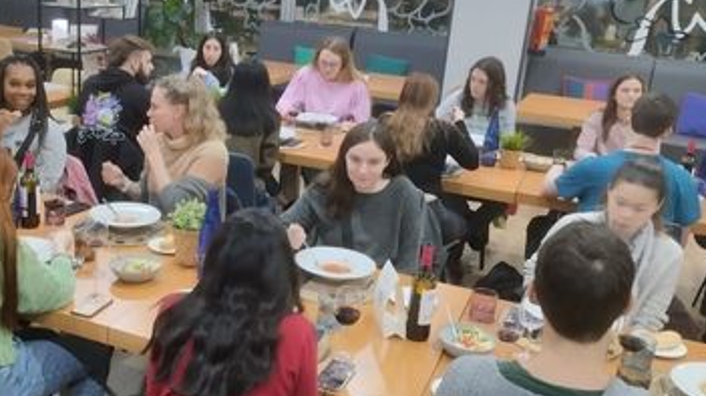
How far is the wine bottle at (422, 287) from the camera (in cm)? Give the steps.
Edge pixels: (428, 245), (415, 342)
Physical size across the line of sight: about 26.4 cm
Apparent size = sqrt((428 - 415)^2 + (342 - 245)^2) = 98 px
Focal length: about 800 px
Depth = focal length * physical size / apparent size = 800 * 26.4 / 98 = 215.5 cm
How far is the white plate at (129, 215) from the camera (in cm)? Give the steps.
Edge pixels: (88, 215), (161, 215)
Physical size across the line of sight: about 26.8 cm
Apparent size = 161 - 88 = 73 px
Depth = focal length * physical size / apparent size = 800 * 26.8 / 73 = 293.7 cm
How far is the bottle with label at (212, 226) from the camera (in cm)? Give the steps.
Edge pixels: (217, 189), (201, 264)
Physical size across the line of sight: about 24.7 cm
Apparent size = sqrt((217 - 201)^2 + (264 - 189)^2) = 77 px
Depth = focal length * physical size / apparent size = 800 * 24.7 / 77 = 256.6 cm
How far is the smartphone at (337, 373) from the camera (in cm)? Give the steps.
Edge pixels: (318, 373), (354, 373)
Physical size across the line of sight: about 8.8 cm
Apparent size = 354 - 318 = 36 px
Depth = focal length * physical size / apparent size = 800 * 8.8 / 36 = 195.6 cm
